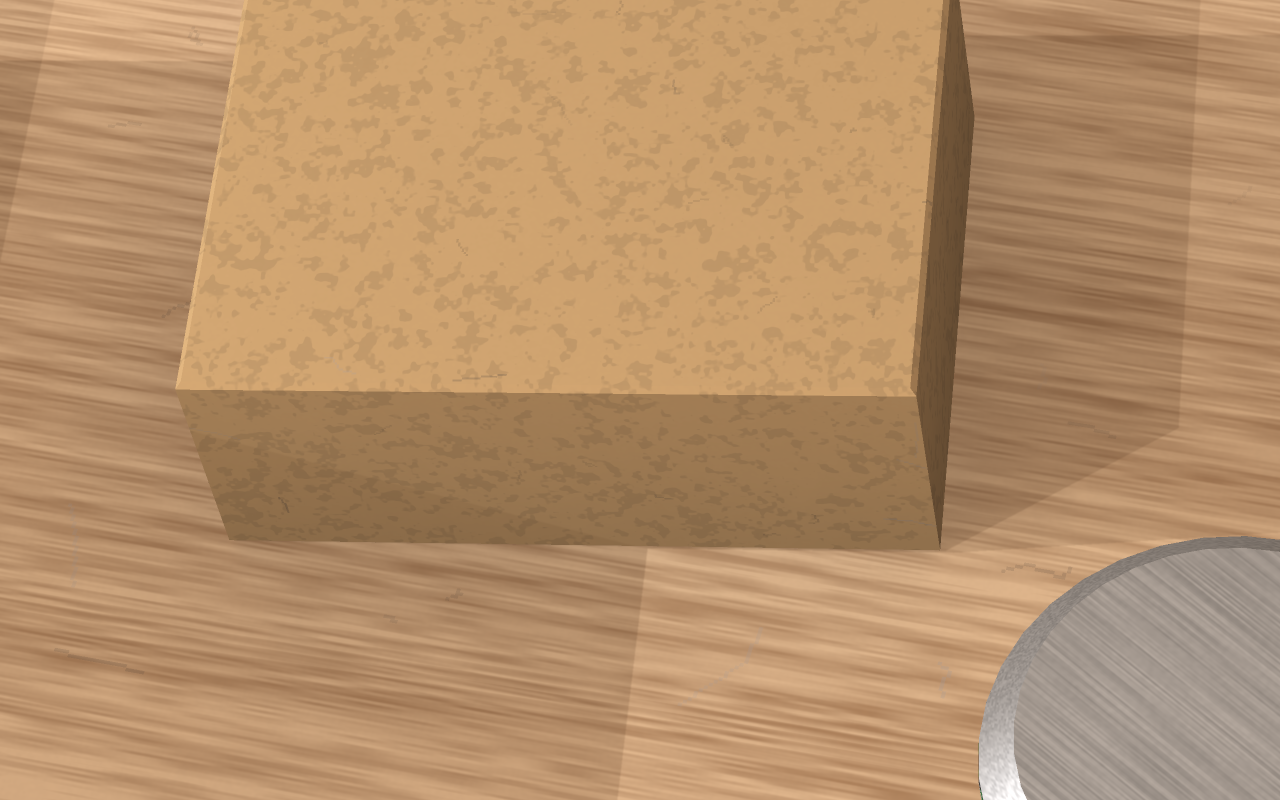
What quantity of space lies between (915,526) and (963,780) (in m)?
0.037

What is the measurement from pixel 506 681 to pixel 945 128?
0.097 m

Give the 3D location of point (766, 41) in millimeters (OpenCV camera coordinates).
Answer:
(17, -49, 730)

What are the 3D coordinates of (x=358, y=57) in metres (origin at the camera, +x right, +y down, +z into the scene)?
(-0.039, -0.048, 0.738)

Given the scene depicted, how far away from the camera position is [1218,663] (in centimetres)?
55.5

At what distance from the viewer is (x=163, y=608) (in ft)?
2.421

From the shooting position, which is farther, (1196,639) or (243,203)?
(243,203)

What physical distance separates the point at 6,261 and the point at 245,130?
2.35 inches

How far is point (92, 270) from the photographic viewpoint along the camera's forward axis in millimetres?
773

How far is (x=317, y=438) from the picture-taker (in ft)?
2.354

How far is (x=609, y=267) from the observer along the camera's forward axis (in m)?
0.712

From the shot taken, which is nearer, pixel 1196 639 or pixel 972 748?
pixel 1196 639

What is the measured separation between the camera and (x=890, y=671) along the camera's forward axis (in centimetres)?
71.7

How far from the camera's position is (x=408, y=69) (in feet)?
2.413

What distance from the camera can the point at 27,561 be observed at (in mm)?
745

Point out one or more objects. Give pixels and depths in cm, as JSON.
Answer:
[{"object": "box", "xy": [584, 273], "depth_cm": 71.2}]
